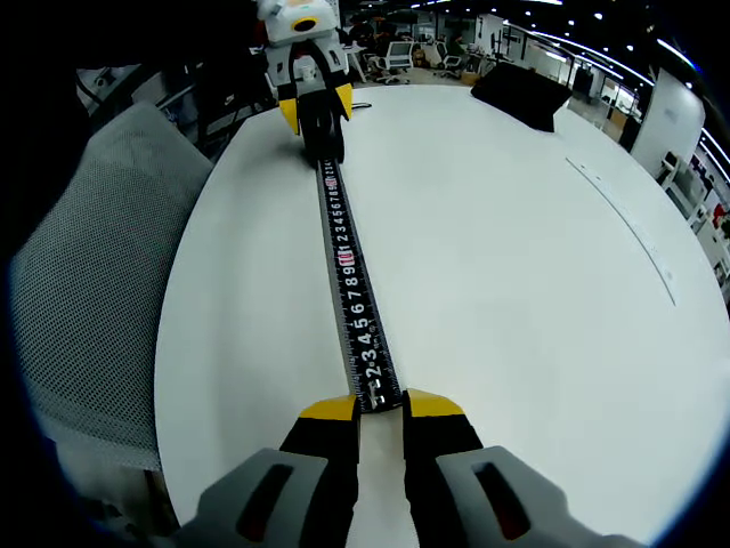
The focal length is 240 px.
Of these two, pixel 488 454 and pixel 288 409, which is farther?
pixel 288 409

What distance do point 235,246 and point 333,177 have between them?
11.8 cm

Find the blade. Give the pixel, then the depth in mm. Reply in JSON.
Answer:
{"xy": [345, 275], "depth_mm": 162}

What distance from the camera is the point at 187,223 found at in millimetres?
235

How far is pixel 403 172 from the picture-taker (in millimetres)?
242

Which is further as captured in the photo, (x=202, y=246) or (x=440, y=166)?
(x=440, y=166)

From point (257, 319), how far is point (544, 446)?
8.58 inches

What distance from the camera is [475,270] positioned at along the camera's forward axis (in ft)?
0.561

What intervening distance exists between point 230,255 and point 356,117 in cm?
32.3

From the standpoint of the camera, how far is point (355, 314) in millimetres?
144

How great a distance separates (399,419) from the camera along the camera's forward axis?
0.118 meters

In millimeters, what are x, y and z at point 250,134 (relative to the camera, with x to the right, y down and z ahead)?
(-248, -294, 377)

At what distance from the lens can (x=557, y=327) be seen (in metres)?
0.140

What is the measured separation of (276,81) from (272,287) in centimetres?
23.9

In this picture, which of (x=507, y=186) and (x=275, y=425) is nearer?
(x=275, y=425)

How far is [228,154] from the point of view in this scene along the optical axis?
333 millimetres

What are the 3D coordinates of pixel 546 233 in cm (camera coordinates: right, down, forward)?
(16.8, -4.5, 18.8)

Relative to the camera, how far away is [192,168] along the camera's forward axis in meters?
0.275
